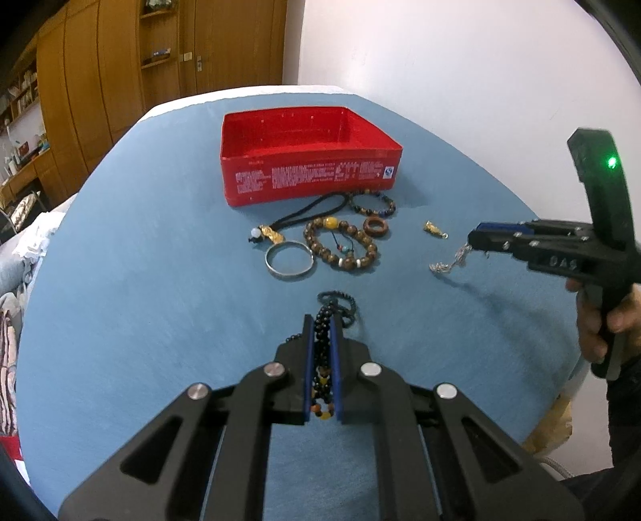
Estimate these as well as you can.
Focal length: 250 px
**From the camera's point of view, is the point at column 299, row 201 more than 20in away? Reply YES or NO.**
NO.

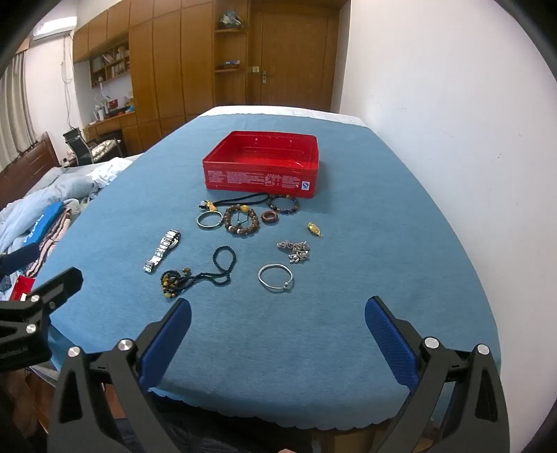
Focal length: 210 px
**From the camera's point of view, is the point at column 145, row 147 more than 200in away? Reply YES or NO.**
NO.

